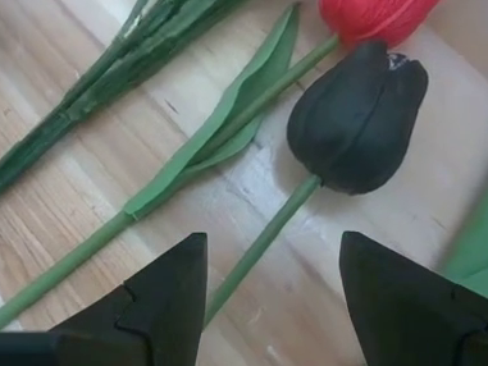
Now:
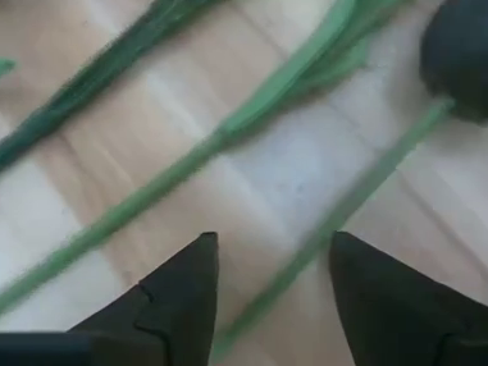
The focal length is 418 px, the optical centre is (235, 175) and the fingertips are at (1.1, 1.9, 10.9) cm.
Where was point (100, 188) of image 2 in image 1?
[20, 264]
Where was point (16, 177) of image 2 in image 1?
out of view
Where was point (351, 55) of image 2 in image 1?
[237, 140]
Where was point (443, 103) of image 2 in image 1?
[316, 176]
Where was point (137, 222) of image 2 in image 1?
[55, 293]
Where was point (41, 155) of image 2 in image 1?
out of view
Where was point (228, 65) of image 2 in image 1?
[136, 147]
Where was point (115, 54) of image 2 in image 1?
[33, 142]
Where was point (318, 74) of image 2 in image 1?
[209, 159]
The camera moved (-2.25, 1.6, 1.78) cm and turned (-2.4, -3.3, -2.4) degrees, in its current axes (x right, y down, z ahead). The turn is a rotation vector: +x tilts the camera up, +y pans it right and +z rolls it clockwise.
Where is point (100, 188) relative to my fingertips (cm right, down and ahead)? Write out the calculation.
Match in image 1: (20, 264)
Lens distortion: small
With the camera's turn undone = (20, 264) rotated by (2.4, 3.3, 2.4) degrees = (48, 235)
Shift in x = 48 - 100 = -52 px
Pixels from centre = 48 - 235 = -187 px
Depth = (focal length * move right - pixels from centre * move ahead) / shift = (418 * (-2.25) - (-187) * 1.78) / (-52) = (-940.5 - (-332.86)) / (-52) = -607.64 / (-52) = 11.7 cm
Right of the camera = (x - centre x) * depth / focal length = (100 - 235) * 11.7 / 418 = -3.8 cm
Down from the camera = (y - centre y) * depth / focal length = (188 - 175) * 11.7 / 418 = 0.4 cm
Offset = (right, down, depth) - fingertips = (-3.8, 0.4, 11.7) - (1.1, 1.9, 10.9) = (-4.9, -1.5, 0.8) cm
Would closing now pinch that exact spot? maybe
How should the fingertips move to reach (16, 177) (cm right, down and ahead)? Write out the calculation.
Match in image 1: out of view, so can't triangulate
Depth ≈ 11.6 cm
Right of the camera = (x - centre x) * depth / focal length = (16 - 235) * 11.6 / 418 = -6.1 cm
Down from the camera = (y - centre y) * depth / focal length = (177 - 175) * 11.6 / 418 = 0.1 cm
Offset = (right, down, depth) - fingertips = (-6.1, 0.1, 11.6) - (1.1, 1.9, 10.9) = (-7.2, -1.8, 0.7) cm
Would closing now pinch that exact spot? no
